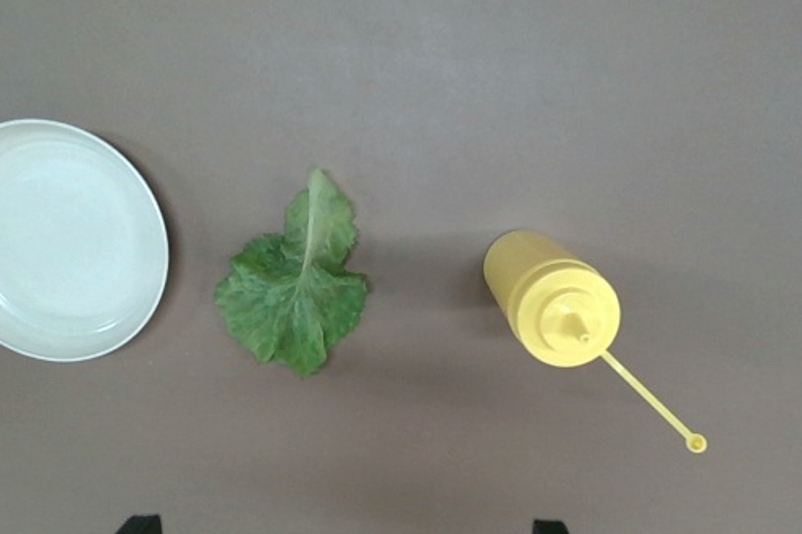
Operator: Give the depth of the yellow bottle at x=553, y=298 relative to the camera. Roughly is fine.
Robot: The yellow bottle at x=553, y=298 appears at a camera distance of 360 millimetres.
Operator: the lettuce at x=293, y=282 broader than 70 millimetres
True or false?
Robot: true
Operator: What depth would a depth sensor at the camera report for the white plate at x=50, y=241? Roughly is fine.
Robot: Seen from the camera, the white plate at x=50, y=241 lies at a depth of 524 millimetres.
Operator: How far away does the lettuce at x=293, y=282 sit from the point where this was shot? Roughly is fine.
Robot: The range from the camera to the lettuce at x=293, y=282 is 513 millimetres.
